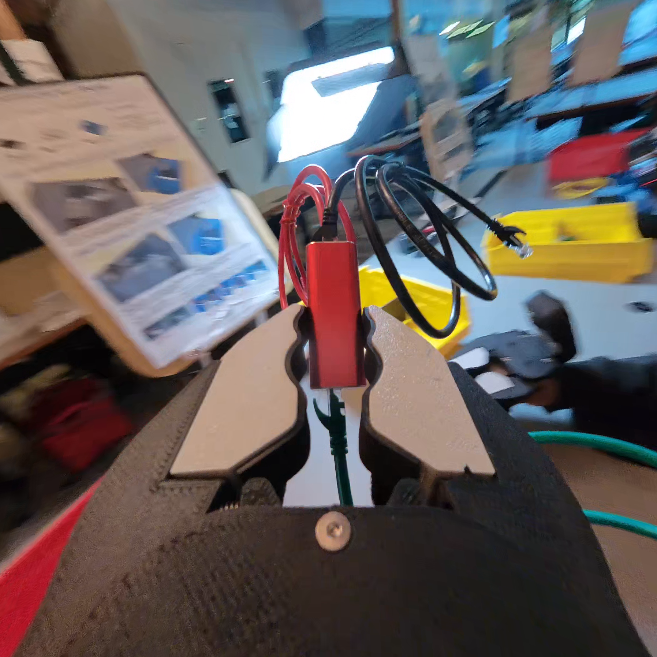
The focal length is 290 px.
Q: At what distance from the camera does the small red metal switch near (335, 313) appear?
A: roughly 0.11 m
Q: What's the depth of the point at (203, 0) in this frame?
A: roughly 4.04 m
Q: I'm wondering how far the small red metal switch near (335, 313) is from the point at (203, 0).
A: roughly 6.15 m
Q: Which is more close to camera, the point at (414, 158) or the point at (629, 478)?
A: the point at (629, 478)
